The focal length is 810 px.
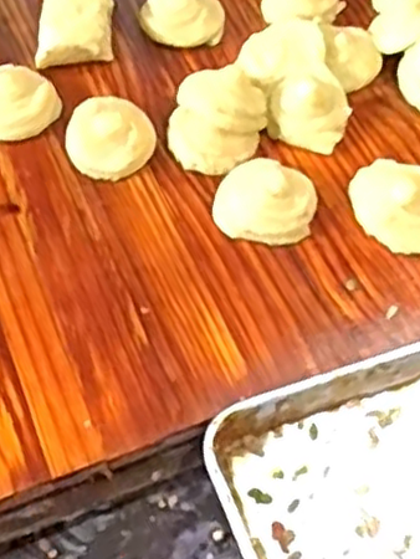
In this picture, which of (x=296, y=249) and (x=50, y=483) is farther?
(x=296, y=249)

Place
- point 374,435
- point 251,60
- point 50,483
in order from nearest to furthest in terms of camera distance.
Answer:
point 50,483 < point 374,435 < point 251,60

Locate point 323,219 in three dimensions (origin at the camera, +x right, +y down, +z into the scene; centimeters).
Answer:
(9.8, -5.3, 72.0)

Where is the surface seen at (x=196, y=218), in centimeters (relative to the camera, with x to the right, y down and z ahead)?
(-1.2, -5.5, 71.6)

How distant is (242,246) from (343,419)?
16.3cm

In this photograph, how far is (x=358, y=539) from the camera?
62.1 centimetres

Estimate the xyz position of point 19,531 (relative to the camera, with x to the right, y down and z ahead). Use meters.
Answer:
(-0.142, 0.186, 0.604)

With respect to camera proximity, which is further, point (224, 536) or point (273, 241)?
point (273, 241)

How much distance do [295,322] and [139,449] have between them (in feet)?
0.535

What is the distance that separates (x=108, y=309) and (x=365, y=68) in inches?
14.19

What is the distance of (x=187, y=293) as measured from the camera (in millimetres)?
676

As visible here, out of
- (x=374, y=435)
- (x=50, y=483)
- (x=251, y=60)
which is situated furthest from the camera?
(x=251, y=60)

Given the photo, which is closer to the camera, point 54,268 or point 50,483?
point 50,483

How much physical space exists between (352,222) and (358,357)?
0.128m

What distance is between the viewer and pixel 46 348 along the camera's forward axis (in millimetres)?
639

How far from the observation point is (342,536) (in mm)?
620

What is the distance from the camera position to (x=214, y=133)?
72.2 centimetres

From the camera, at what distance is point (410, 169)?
2.403 feet

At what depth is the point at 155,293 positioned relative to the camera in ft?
2.203

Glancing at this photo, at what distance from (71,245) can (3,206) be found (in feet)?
0.247

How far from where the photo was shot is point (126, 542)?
2.045 feet

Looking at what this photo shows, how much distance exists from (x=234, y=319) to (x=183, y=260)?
69 millimetres

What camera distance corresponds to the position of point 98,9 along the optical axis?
776mm
